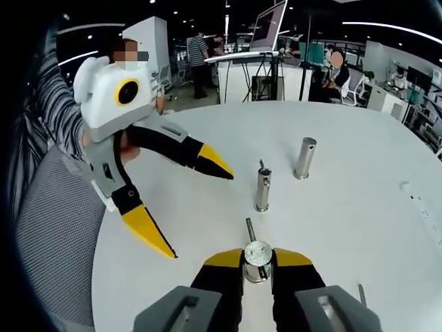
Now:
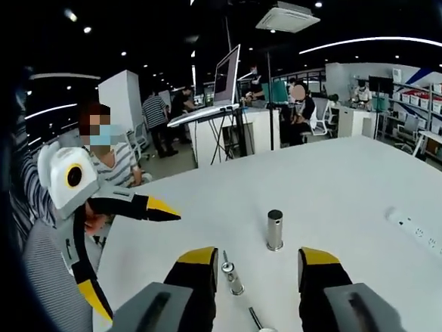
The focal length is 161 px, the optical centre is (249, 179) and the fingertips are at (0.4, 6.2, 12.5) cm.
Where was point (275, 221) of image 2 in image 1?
[309, 146]
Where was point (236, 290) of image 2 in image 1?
[260, 206]
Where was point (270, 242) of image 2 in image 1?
[297, 169]
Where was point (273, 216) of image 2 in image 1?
[307, 141]
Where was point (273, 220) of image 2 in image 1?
[307, 145]
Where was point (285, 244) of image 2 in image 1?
[310, 177]
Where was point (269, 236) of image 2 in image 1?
[297, 163]
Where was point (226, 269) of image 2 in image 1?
[262, 172]
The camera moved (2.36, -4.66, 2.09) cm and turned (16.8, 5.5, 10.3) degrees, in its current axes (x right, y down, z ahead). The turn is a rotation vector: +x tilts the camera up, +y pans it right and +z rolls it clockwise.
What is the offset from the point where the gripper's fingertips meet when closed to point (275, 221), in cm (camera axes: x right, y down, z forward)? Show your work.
Match in image 1: (309, 146)
Lens distortion: too large to triangulate
Estimated depth ≈ 19.5 cm
Right of the camera ≈ 3.3 cm
Down from the camera ≈ 5.2 cm
From the fingertips = (right, down, depth) - fingertips = (3.3, 5.2, 19.5) - (0.4, 6.2, 12.5) = (2.9, -1.0, 7.0) cm
Between the fingers? no
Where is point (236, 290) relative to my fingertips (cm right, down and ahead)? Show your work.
Match in image 1: (260, 206)
Lens distortion: too large to triangulate
Estimated depth ≈ 15.8 cm
Right of the camera ≈ -1.6 cm
Down from the camera ≈ 13.1 cm
From the fingertips = (right, down, depth) - fingertips = (-1.6, 13.1, 15.8) - (0.4, 6.2, 12.5) = (-2.0, 6.9, 3.3) cm
Between the fingers? no
